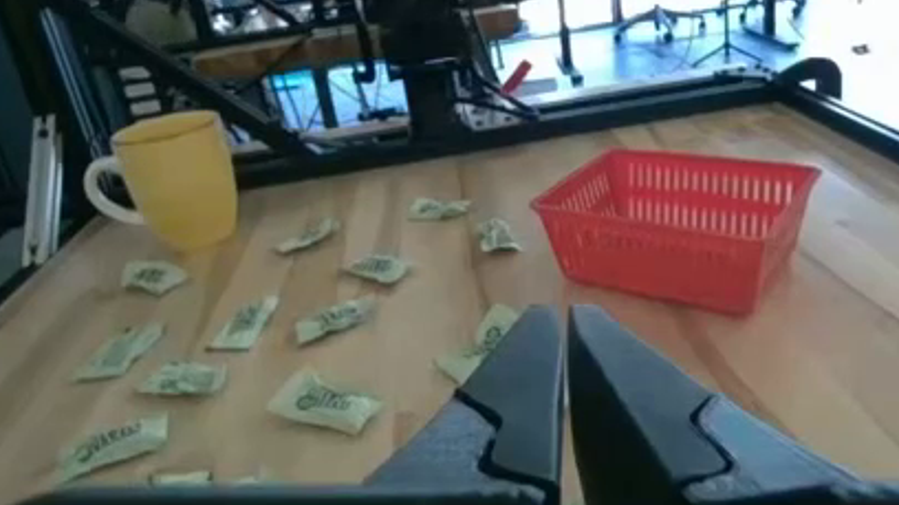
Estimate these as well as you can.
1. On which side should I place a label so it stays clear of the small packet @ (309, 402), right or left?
Right
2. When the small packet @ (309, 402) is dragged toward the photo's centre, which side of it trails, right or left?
Left
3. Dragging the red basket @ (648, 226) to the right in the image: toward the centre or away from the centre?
Away from the centre
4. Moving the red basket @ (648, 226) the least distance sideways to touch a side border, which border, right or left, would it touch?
Right
